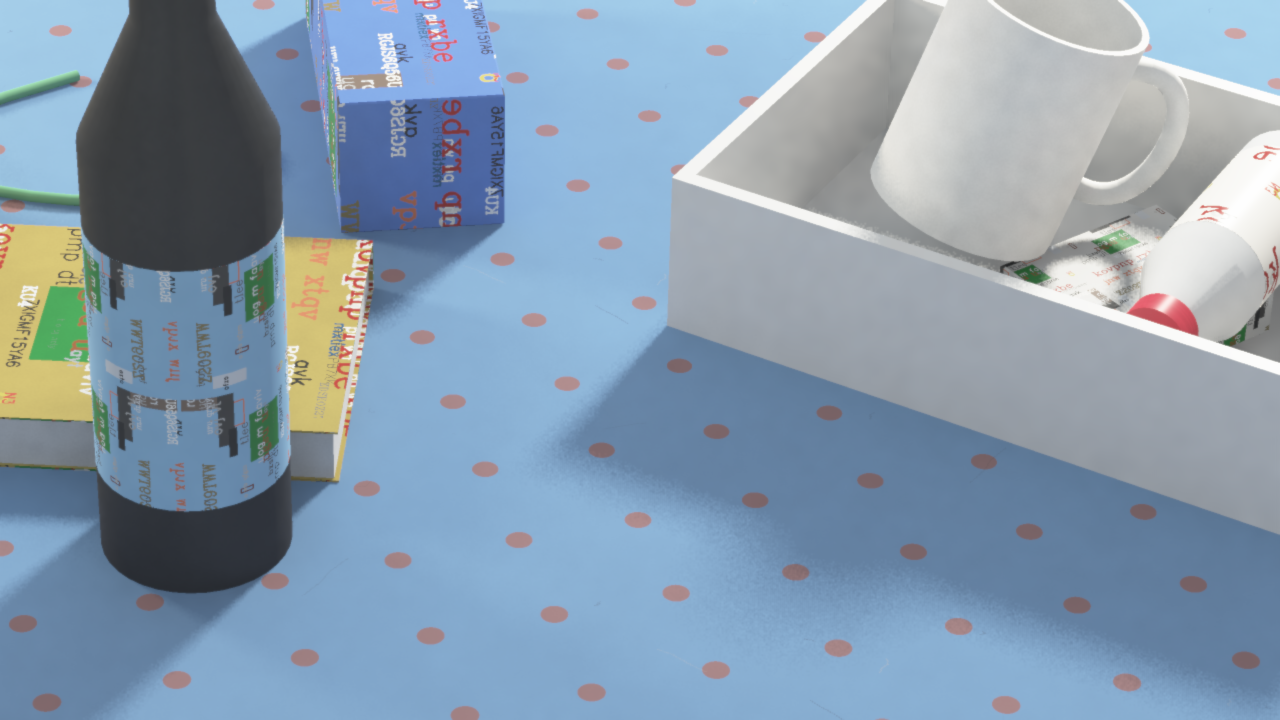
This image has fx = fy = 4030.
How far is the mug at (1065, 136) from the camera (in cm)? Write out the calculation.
True span: about 12.0 cm
Edge pixels: (916, 68), (1157, 178)
Apparent span = sqrt((1157 - 916)^2 + (178 - 68)^2) = 265 px
Depth = focal length * true span / apparent span = 4030 * 12.0 / 265 = 182.5 cm
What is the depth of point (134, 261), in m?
1.49
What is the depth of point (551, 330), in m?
1.73
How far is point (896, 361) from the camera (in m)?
1.68
